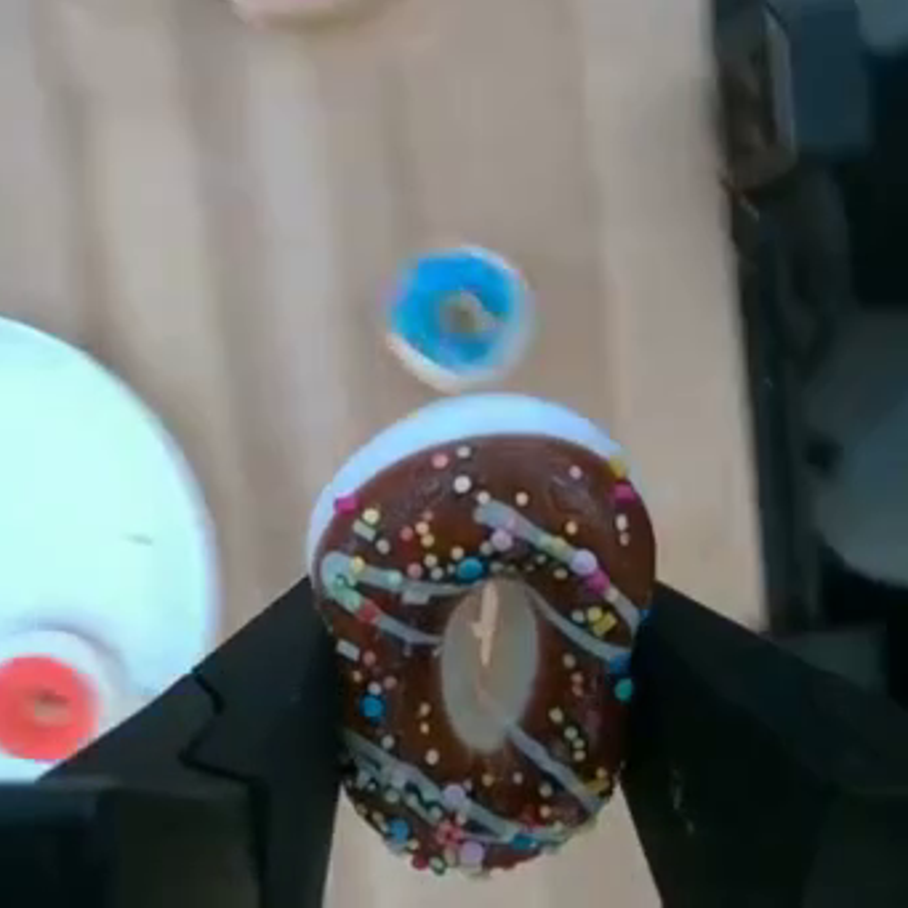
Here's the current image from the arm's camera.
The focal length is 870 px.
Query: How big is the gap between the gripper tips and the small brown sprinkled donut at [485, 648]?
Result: 2.2 cm
